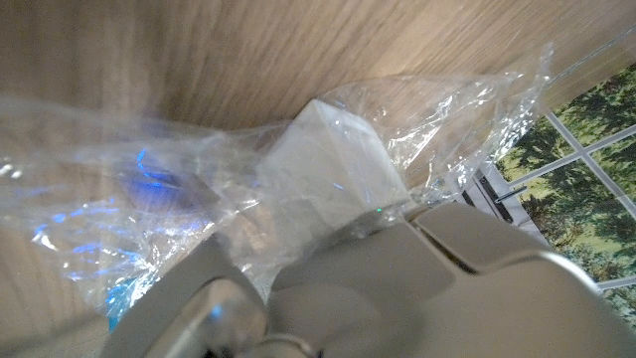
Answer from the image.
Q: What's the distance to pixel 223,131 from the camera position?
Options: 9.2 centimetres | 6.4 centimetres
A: 9.2 centimetres
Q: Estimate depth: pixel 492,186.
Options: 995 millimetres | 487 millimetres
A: 487 millimetres
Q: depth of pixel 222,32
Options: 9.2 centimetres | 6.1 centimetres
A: 6.1 centimetres
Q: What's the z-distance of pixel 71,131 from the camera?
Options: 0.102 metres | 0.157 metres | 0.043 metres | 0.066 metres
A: 0.066 metres
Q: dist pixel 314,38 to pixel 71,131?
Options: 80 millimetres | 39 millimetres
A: 80 millimetres
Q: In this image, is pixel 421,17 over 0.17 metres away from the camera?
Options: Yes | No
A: No
